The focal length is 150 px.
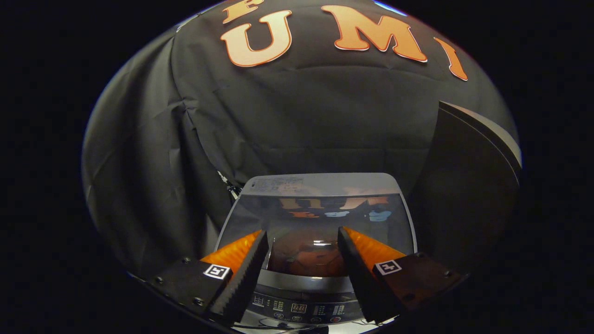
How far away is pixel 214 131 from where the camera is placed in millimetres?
595

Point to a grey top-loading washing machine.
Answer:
(319, 184)

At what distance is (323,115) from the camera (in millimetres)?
506

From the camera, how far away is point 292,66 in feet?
1.301

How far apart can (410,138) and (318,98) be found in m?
0.399

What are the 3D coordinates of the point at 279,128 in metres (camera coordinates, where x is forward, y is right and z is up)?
(0.575, -0.090, 0.204)

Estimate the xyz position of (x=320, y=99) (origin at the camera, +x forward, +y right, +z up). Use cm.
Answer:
(46.5, 6.6, 29.3)

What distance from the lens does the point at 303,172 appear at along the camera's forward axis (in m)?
0.698

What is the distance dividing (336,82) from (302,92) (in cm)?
12.4

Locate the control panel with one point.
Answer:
(299, 307)

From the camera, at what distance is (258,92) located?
1.586ft

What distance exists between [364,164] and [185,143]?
794mm

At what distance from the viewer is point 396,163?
22.24 inches

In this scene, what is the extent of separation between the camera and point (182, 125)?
0.482m

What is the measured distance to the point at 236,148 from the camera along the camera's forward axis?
673 millimetres

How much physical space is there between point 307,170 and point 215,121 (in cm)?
50.4

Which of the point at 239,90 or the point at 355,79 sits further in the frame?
the point at 239,90

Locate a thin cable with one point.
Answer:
(228, 184)

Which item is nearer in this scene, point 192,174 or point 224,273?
point 224,273

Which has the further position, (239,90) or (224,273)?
(239,90)
